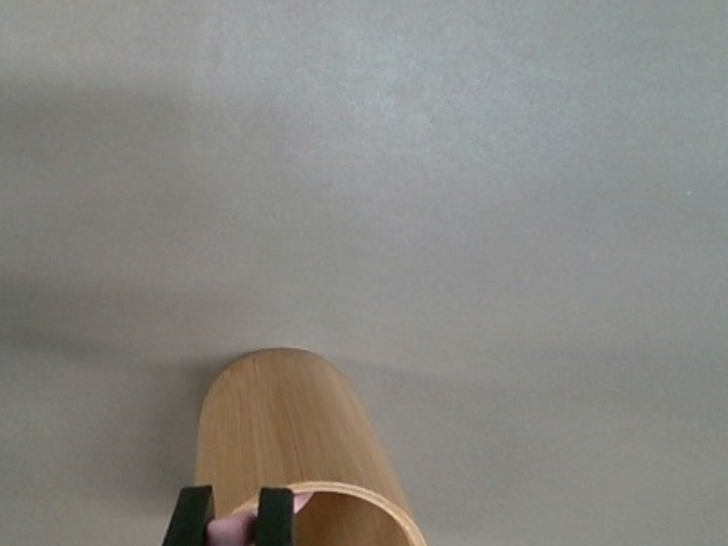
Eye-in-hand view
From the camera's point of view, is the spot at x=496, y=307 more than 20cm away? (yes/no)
Yes
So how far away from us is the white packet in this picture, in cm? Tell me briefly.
I'd need a view that shows the white packet, and this one doesn't.
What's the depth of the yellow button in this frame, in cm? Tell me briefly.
I can't spot any yellow button.
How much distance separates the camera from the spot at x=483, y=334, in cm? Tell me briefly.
35.3cm, roughly.
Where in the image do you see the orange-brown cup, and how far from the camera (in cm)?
x=287, y=421, 25.1cm
